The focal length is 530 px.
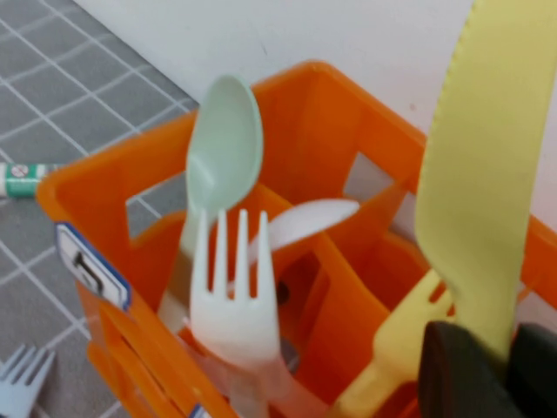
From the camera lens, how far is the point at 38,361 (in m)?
0.26

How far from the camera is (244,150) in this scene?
0.19 m

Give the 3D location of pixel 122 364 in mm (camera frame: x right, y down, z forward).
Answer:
(-59, 55, 202)

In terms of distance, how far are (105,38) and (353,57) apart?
0.745 feet

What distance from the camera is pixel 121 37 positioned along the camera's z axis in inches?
17.33

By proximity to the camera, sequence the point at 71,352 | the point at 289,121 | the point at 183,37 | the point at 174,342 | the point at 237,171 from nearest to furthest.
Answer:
the point at 174,342, the point at 237,171, the point at 289,121, the point at 71,352, the point at 183,37

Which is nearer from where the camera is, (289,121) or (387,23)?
(289,121)

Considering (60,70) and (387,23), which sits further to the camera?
(60,70)

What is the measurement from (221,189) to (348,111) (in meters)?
0.08

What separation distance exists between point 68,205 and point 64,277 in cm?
13.1

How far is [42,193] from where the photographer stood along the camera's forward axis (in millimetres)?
167

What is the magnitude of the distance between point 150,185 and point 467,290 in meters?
0.13

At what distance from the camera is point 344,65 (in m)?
0.30

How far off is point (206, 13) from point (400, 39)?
150mm

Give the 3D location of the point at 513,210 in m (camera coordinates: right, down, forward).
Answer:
(0.044, -0.002, 0.098)

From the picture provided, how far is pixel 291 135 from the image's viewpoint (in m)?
0.25

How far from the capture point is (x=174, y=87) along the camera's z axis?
0.40m

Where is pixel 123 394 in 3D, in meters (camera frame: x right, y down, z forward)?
(-0.072, 0.082, 0.250)

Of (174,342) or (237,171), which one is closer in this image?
(174,342)

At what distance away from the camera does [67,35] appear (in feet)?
1.37

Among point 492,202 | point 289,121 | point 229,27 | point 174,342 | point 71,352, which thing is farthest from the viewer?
point 229,27

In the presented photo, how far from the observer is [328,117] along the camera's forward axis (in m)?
0.24

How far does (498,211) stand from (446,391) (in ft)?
0.11
